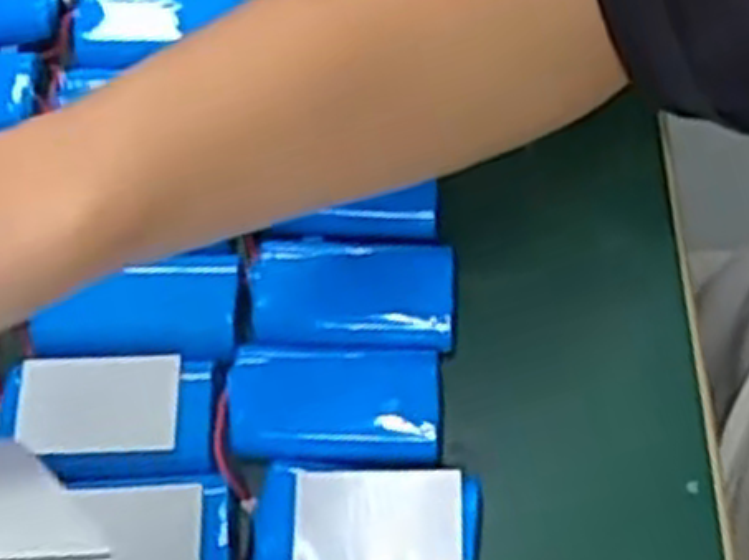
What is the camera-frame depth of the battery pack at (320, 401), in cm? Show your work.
Opposite edges: (225, 408), (441, 408)
Real size parallel to the image plane: about 7.1 cm
Apparent size = 441 - 225 = 216 px
Focal length: about 1210 px
Distance from the camera = focal length * real size / apparent size = 1210 * 7.1 / 216 = 39.8 cm
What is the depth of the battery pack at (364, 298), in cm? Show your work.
Opposite edges: (246, 296), (456, 299)
Real size parallel to the image plane: about 7.2 cm
Apparent size = sqrt((456 - 246)^2 + (299 - 296)^2) = 210 px
Distance from the camera = focal length * real size / apparent size = 1210 * 7.2 / 210 = 41.5 cm
